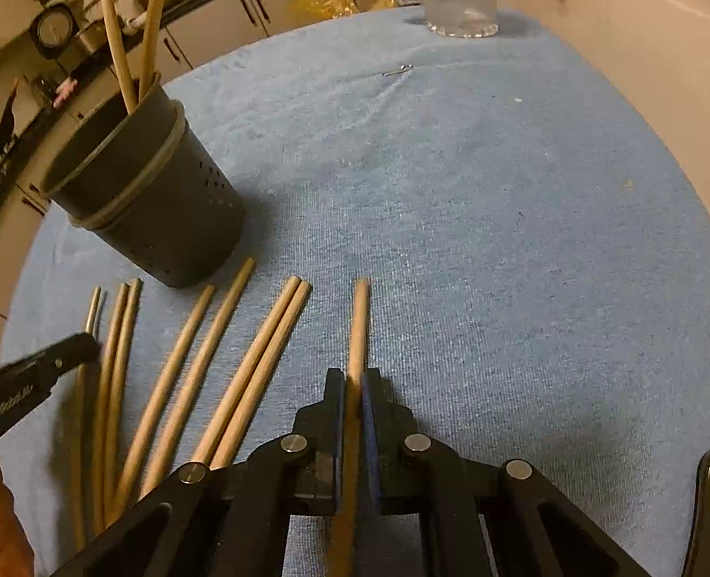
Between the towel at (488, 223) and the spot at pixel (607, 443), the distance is 11.6 centimeters.
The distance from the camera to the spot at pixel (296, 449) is 7.5 centimeters.
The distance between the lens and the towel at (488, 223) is 14.9 centimeters.
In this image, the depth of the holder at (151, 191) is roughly 11.7 centimeters.
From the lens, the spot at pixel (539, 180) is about 15.3 centimeters away.
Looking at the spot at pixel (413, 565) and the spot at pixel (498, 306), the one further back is the spot at pixel (498, 306).
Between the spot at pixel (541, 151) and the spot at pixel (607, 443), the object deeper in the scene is the spot at pixel (541, 151).
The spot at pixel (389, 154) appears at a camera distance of 18.3 centimeters.
